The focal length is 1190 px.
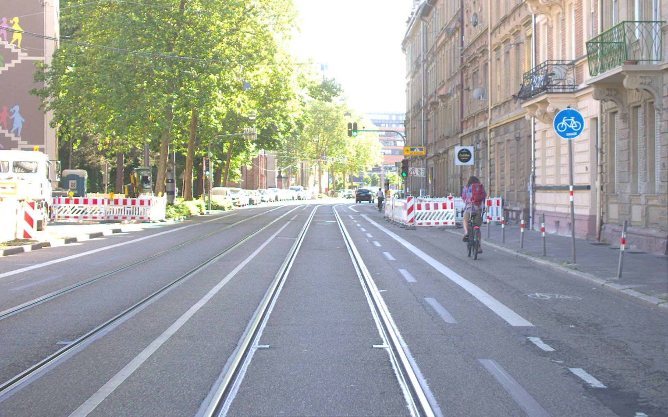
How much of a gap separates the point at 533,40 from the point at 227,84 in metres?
14.9

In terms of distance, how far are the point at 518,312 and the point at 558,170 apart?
2472 cm

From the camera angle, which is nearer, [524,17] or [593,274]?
[593,274]

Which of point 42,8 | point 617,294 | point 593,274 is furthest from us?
point 42,8

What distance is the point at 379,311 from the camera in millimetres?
15033

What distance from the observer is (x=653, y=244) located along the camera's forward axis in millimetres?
27208

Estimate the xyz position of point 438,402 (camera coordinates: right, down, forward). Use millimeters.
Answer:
(784, 1451, 8757)

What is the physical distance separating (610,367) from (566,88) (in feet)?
92.9

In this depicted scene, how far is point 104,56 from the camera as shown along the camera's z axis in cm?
5539

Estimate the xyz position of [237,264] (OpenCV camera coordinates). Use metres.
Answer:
(-1.83, 1.18, 23.26)

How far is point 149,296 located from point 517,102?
108 feet

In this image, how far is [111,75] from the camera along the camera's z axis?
1987 inches

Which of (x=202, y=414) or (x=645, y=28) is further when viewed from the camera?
(x=645, y=28)

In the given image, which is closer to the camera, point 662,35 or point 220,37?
point 662,35

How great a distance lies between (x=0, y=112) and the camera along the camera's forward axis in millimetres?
57094

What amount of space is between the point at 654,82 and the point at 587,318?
40.5ft

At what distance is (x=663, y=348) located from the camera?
1201cm

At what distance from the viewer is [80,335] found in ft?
40.2

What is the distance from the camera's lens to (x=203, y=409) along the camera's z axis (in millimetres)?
8296

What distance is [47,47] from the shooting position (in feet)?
189

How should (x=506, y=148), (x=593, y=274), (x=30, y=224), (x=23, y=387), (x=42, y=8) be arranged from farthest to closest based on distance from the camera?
1. (x=42, y=8)
2. (x=506, y=148)
3. (x=30, y=224)
4. (x=593, y=274)
5. (x=23, y=387)

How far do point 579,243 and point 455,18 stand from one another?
4364 centimetres

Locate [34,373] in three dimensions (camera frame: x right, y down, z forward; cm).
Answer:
(-246, 140, 989)
